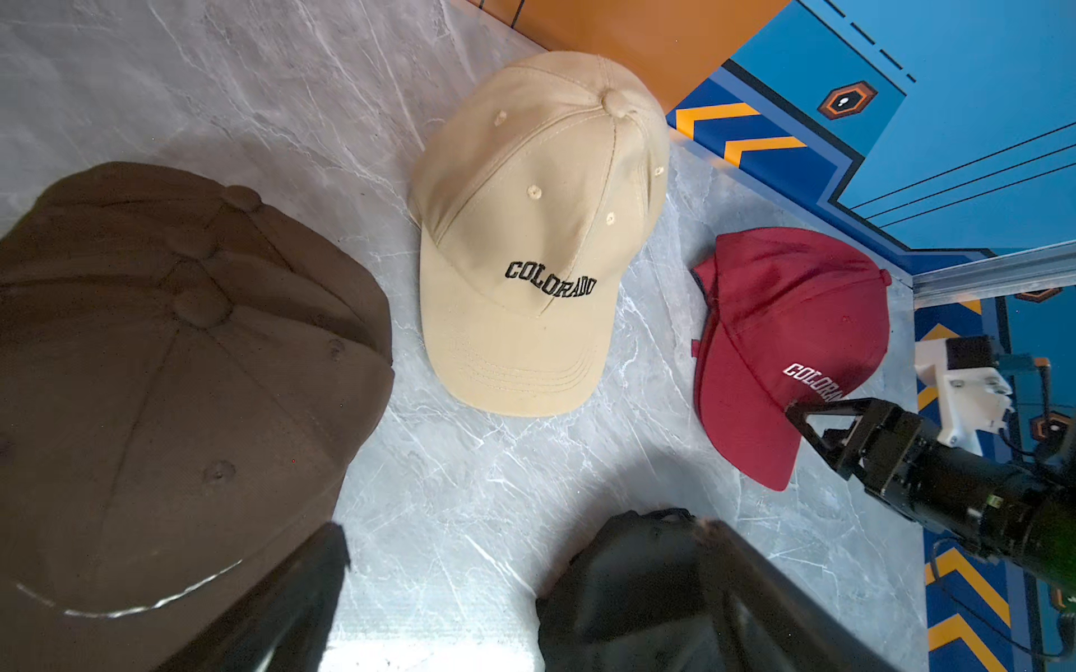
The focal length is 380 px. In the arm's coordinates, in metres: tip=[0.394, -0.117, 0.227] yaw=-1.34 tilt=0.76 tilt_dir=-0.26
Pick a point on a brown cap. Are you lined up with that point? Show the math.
Brown cap: pixel (196, 348)
Where the gripper would land if lowered straight down: (411, 450)
Error right in the picture ≈ -0.097 m
Error up in the picture ≈ 0.052 m
Picture right, in the arm's axes = (cos(yaw), sin(yaw)) = (cos(-1.34), sin(-1.34)) = (0.229, -0.973)
Picture up, in the arm's axes = (-sin(yaw), cos(yaw)) = (0.973, 0.229)
Move = error right × picture right + error up × picture up = -0.097 × (0.229, -0.973) + 0.052 × (0.973, 0.229) = (0.028, 0.106) m
Goal = tip + move = (0.394, -0.117) + (0.028, 0.106) = (0.422, -0.011) m
Distance to move = √(0.028² + 0.106²) = 0.110 m
Lined up (within 0.02 m)? 0.110 ≥ 0.02, so no
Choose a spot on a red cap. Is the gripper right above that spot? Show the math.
Red cap: pixel (793, 344)
Where the gripper would land if lowered straight down: (411, 450)
Error right in the picture ≈ 0.355 m
Error up in the picture ≈ 0.085 m
Picture right, in the arm's axes = (cos(yaw), sin(yaw)) = (cos(-1.34), sin(-1.34)) = (0.229, -0.973)
Picture up, in the arm's axes = (-sin(yaw), cos(yaw)) = (0.973, 0.229)
Move = error right × picture right + error up × picture up = 0.355 × (0.229, -0.973) + 0.085 × (0.973, 0.229) = (0.164, -0.326) m
Goal = tip + move = (0.394, -0.117) + (0.164, -0.326) = (0.558, -0.443) m
Distance to move = √(0.164² + (-0.326)²) = 0.365 m
Lined up (within 0.02 m)? 0.365 ≥ 0.02, so no
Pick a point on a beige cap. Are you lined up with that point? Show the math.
Beige cap: pixel (539, 173)
Where the gripper would land if lowered straight down: (411, 450)
Error right in the picture ≈ 0.051 m
Error up in the picture ≈ 0.160 m
Picture right, in the arm's axes = (cos(yaw), sin(yaw)) = (cos(-1.34), sin(-1.34)) = (0.229, -0.973)
Picture up, in the arm's axes = (-sin(yaw), cos(yaw)) = (0.973, 0.229)
Move = error right × picture right + error up × picture up = 0.051 × (0.229, -0.973) + 0.160 × (0.973, 0.229) = (0.167, -0.013) m
Goal = tip + move = (0.394, -0.117) + (0.167, -0.013) = (0.561, -0.130) m
Distance to move = √(0.167² + (-0.013)²) = 0.168 m
Lined up (within 0.02 m)? 0.168 ≥ 0.02, so no
